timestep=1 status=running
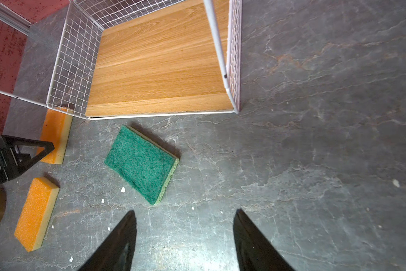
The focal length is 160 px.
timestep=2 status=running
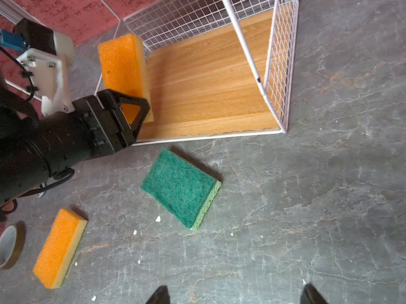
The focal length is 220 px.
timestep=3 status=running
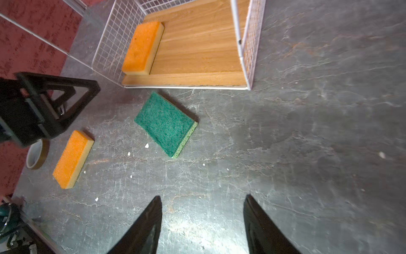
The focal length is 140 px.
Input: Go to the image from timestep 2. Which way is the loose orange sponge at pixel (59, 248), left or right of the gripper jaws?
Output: left
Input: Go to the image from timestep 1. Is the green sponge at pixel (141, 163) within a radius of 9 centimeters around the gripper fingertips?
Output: no
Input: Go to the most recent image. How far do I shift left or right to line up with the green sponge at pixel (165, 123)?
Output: left by 5.8 centimeters
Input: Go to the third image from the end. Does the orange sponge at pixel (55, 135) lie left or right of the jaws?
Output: left
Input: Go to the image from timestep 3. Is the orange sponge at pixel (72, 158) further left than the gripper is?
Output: yes
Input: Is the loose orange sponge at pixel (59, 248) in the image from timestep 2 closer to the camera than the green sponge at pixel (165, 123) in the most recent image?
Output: no
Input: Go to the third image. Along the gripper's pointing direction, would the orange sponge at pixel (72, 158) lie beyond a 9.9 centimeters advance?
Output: yes
